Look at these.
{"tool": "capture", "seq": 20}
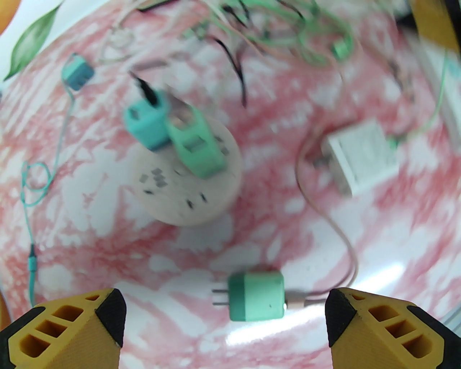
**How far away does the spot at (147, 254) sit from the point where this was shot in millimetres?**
228 mm

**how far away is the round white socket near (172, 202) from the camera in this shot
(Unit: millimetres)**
202 mm

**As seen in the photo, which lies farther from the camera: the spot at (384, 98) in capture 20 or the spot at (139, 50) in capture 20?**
the spot at (139, 50) in capture 20

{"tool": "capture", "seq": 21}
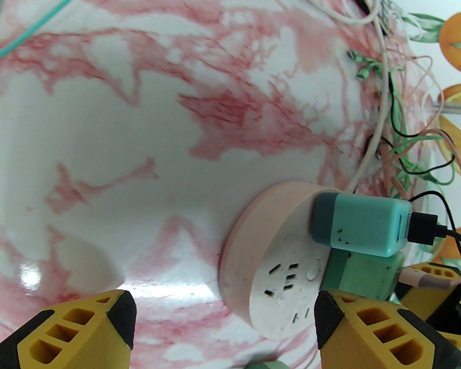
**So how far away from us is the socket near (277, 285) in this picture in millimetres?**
114 mm

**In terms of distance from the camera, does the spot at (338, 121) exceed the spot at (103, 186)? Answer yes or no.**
yes

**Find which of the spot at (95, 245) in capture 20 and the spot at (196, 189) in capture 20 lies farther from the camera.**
the spot at (95, 245) in capture 20

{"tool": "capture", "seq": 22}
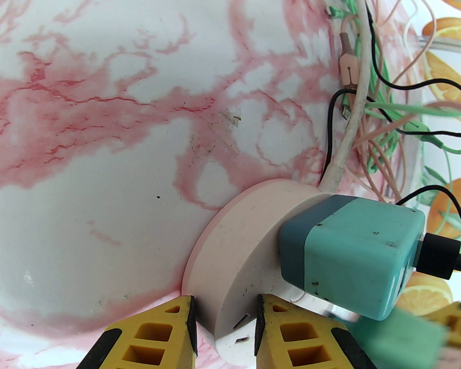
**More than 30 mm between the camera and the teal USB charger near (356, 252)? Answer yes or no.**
yes

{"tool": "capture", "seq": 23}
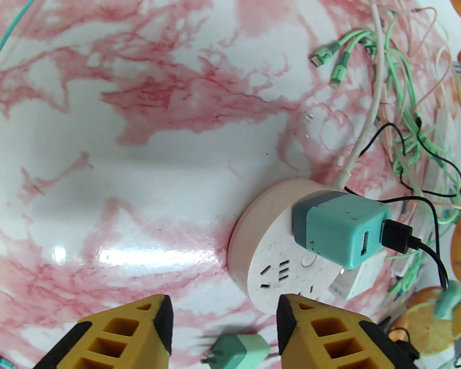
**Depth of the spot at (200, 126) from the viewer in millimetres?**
132 mm

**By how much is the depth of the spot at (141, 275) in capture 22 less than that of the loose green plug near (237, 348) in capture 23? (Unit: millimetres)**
79 mm

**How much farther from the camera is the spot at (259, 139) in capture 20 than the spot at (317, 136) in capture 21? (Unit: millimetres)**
70 mm

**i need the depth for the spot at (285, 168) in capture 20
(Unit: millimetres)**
219 mm

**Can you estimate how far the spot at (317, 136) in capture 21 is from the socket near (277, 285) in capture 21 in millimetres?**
103 mm

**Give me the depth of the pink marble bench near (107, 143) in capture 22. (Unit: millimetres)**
71 mm

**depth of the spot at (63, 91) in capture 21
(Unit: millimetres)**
77 mm

